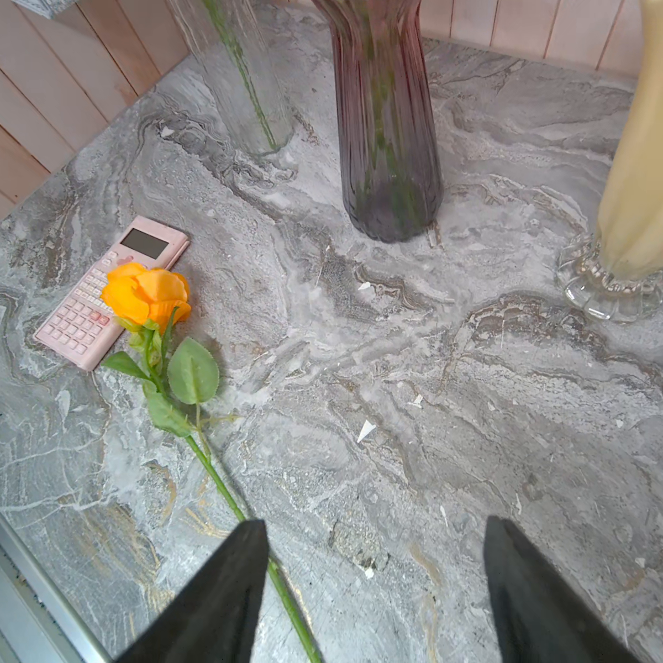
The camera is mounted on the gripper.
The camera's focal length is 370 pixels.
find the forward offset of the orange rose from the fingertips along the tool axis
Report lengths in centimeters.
25 centimetres from the fingertips.
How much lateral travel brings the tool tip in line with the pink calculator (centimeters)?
31 centimetres left, more or less.
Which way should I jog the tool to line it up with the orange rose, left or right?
Going by the photo, left.
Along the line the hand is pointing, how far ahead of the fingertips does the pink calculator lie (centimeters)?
That'd be 27 centimetres.
